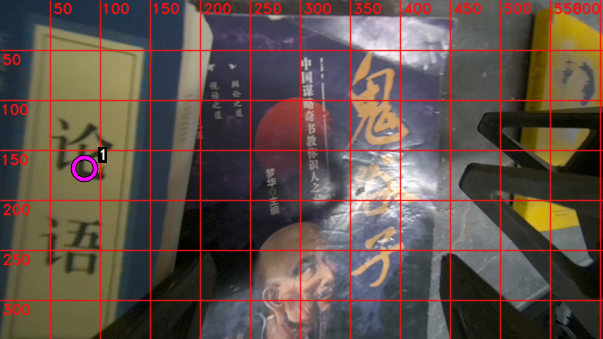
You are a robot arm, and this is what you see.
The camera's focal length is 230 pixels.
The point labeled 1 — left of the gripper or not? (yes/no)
yes
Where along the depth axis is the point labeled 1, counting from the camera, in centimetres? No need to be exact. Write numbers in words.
seven centimetres
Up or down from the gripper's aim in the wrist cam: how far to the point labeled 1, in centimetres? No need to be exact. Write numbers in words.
up: five centimetres
